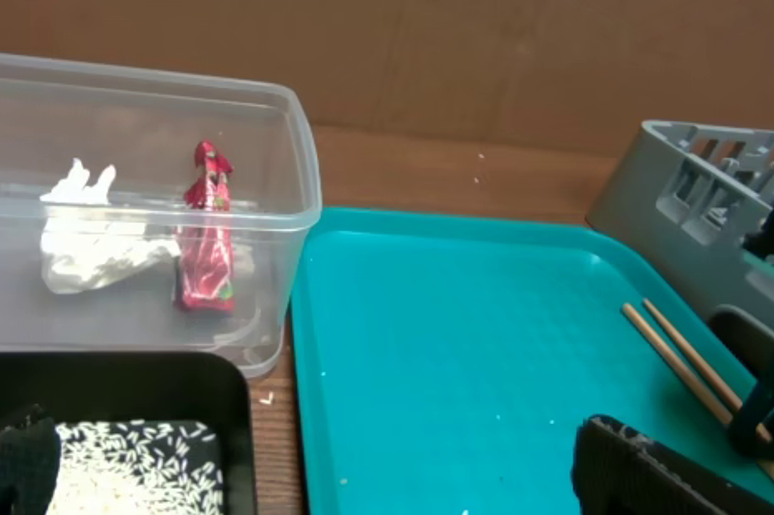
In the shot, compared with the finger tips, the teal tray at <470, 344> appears higher.
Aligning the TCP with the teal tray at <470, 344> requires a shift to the right.
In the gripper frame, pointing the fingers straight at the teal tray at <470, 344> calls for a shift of 100 millimeters to the right and 141 millimeters down.
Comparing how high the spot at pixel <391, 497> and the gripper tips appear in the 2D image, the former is lower.
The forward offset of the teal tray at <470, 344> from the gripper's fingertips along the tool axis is 218 millimeters.
